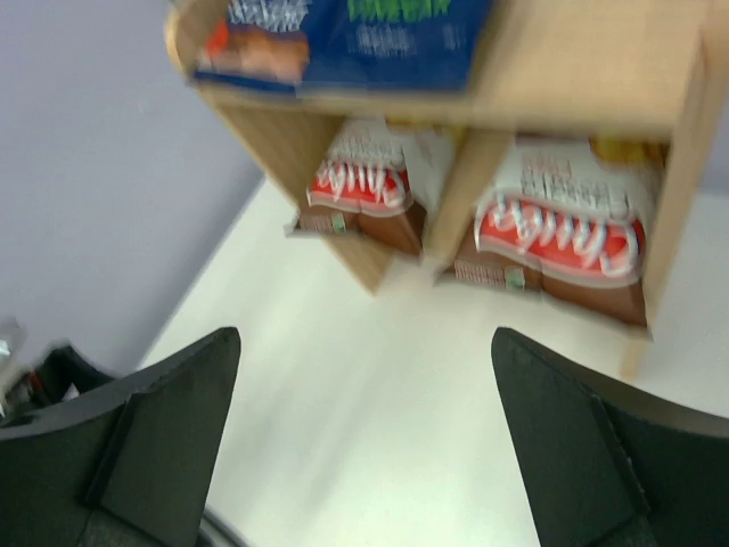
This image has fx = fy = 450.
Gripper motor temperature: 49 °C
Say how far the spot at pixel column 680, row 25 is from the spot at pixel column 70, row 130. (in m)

0.811

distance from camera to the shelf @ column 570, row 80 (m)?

0.243

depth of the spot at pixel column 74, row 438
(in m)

0.067

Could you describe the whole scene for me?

Two dark gripper fingers reach in from the bottom of a slightly blurry view over a plain white surface. Ahead stands a light wooden shelf unit with packaged goods on its upper level and in the compartments below. A grey area fills the background on the left.

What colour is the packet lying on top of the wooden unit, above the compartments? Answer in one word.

Blue

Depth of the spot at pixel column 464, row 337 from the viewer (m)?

0.650

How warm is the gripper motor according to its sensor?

49 °C

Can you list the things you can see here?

There is a wooden shelf unit, blue packaging, two brown and white bags with red labels, a white surface, and two dark gripper fingers.

